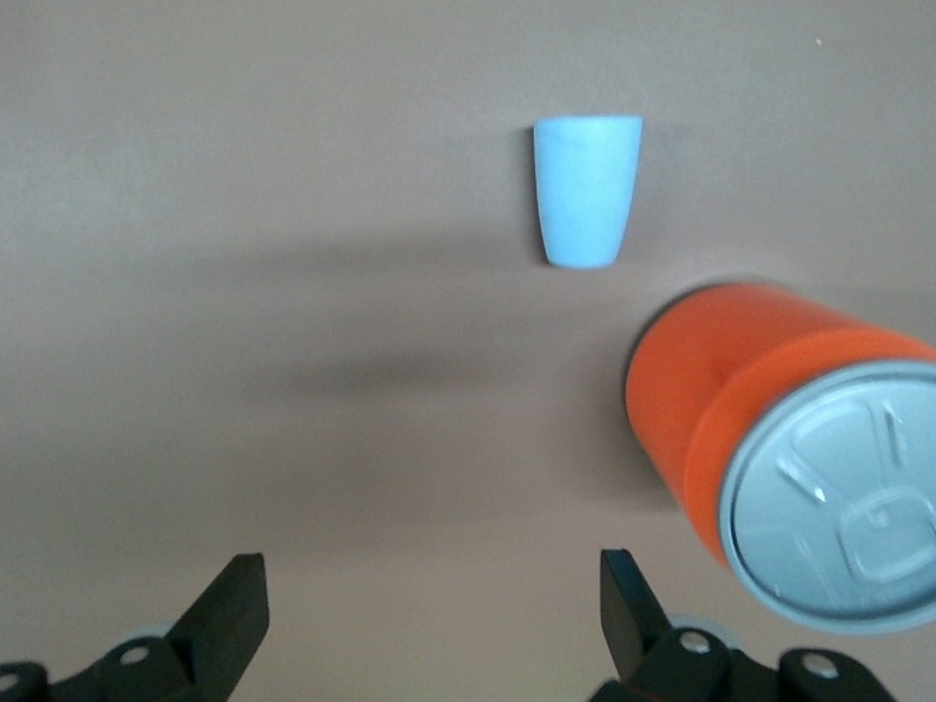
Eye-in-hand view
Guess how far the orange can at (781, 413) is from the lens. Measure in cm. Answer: It's about 29.3 cm away.
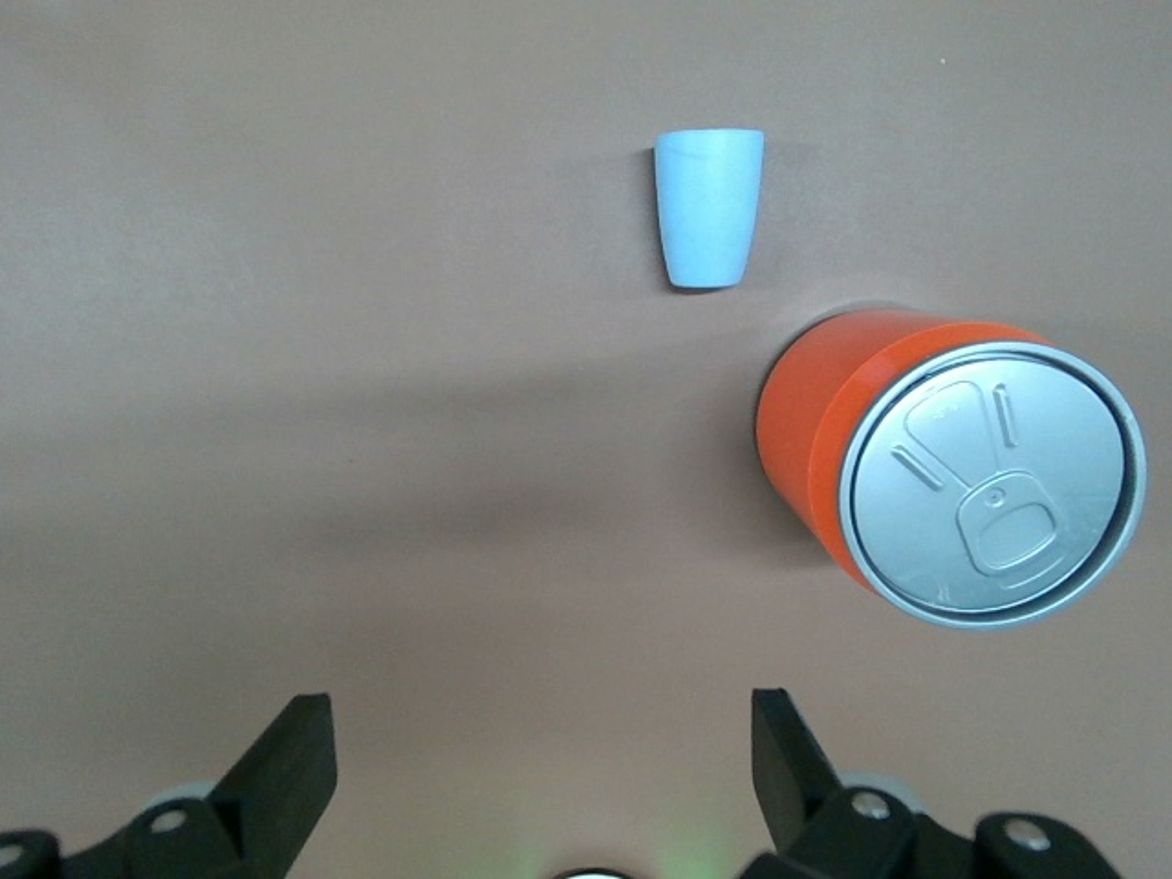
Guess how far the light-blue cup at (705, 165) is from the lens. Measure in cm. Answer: It's about 48.2 cm away.
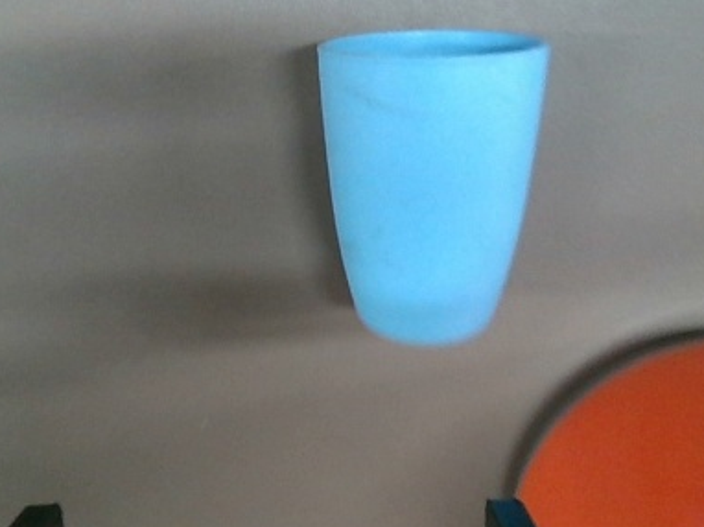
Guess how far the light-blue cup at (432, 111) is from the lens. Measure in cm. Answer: It's about 21.5 cm away.
